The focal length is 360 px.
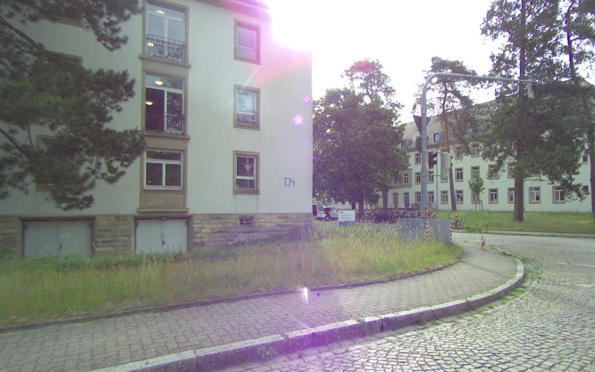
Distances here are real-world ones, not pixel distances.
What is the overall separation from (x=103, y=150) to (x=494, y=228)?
20.7 meters

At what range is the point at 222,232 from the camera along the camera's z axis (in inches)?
743

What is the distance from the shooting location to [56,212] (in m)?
15.6

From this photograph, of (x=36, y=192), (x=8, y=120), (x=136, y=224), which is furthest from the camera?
(x=136, y=224)

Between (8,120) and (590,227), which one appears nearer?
(8,120)

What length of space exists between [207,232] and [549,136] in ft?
77.7

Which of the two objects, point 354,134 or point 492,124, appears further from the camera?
point 354,134

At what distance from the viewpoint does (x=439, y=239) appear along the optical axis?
11.2 meters

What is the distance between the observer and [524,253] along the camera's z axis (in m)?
11.8

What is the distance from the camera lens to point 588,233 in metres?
18.6

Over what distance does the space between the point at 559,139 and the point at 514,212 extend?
5.78m

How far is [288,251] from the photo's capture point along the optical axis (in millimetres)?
8850

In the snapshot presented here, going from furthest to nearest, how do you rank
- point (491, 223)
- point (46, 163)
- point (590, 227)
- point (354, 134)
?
1. point (354, 134)
2. point (491, 223)
3. point (590, 227)
4. point (46, 163)

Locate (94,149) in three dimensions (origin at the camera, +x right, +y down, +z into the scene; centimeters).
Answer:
(-605, -104, 1096)

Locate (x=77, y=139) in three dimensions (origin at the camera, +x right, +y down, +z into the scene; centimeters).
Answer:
(-705, -143, 1181)

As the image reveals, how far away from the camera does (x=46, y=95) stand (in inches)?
327

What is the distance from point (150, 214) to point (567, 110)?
24.9 metres

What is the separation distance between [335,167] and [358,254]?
24460mm

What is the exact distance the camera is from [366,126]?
32361 mm

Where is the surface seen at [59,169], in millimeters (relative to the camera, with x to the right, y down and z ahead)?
(-6048, -397, 9368)

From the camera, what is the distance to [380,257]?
8062 millimetres

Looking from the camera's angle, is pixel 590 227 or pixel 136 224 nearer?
pixel 136 224

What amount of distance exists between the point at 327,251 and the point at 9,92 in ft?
24.8
